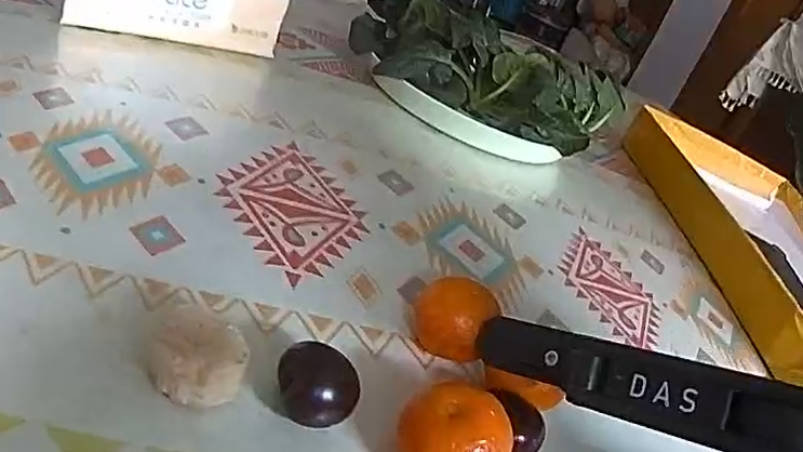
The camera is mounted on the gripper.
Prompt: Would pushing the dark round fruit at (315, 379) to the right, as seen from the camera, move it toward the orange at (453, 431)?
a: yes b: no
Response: a

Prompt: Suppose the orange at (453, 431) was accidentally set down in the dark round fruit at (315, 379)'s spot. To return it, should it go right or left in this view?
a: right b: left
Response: a

